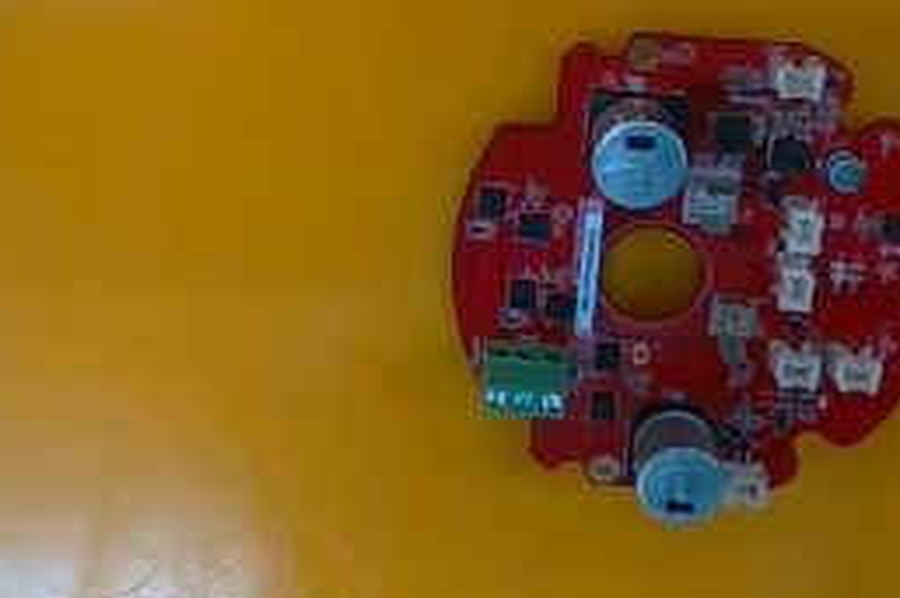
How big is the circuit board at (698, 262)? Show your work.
True span ≈ 8.6 cm
Edges: (529, 432), (846, 115)
Apparent span = √((846 − 529)² + (432 − 115)²) = 448 px
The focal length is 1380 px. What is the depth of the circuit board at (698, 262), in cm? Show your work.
Depth = focal length × true span / apparent span = 1380 × 8.6 / 448 = 26.5 cm
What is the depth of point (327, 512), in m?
0.280
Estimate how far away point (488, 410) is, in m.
0.275
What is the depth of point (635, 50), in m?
0.249
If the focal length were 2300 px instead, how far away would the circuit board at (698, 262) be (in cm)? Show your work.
Depth = focal length × true span / apparent span = 2300 × 8.6 / 448 = 44.2 cm
